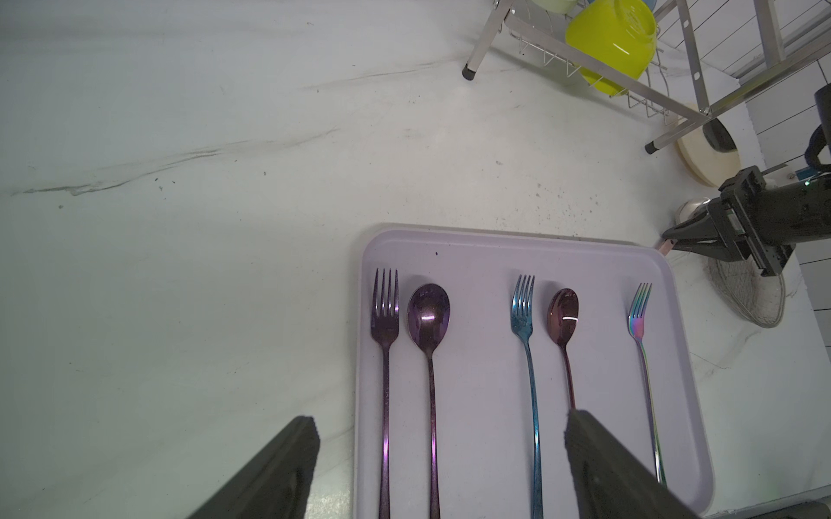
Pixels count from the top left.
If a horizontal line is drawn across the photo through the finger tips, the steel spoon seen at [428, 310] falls above it.
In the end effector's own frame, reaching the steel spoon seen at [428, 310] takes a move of 1 cm right, 6 cm down and 14 cm forward.
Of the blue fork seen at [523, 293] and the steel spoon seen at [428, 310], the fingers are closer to the steel spoon.
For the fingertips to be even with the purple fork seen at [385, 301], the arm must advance 15 cm.
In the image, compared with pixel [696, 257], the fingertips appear lower.
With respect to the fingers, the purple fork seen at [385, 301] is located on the left.
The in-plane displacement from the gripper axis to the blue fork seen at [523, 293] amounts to 11 cm right and 8 cm down.
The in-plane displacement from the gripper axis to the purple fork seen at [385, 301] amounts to 3 cm left and 6 cm down.
